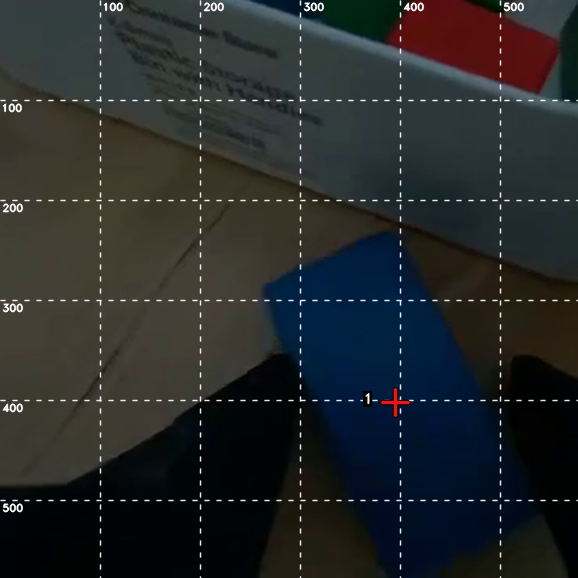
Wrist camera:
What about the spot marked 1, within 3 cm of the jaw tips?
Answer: Yes.
